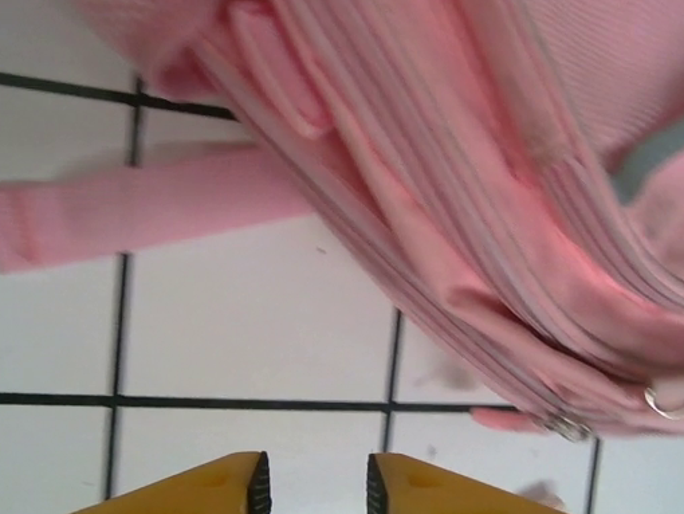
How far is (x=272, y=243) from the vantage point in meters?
0.186

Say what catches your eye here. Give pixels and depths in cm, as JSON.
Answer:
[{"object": "pink strap", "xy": [138, 208], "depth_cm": 17.1}]

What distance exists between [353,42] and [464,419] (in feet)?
0.492

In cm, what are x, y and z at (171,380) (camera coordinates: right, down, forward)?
(-5.8, 4.2, 17.6)

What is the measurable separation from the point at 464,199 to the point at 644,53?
0.067m

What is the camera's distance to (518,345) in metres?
0.160

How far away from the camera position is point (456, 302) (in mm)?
154

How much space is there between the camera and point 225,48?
142 mm

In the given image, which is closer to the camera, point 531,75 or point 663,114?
point 531,75

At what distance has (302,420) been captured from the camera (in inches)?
7.52

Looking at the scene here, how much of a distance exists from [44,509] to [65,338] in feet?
0.189

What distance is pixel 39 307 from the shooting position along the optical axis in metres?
0.163

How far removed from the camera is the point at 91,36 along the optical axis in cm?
16.7

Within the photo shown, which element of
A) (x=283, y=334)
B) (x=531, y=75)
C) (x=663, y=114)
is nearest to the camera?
(x=531, y=75)

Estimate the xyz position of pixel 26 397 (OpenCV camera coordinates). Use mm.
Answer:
(-102, 45, 163)

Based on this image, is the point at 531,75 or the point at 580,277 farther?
the point at 580,277

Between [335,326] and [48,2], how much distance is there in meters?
0.141

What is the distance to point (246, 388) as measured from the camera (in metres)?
0.184
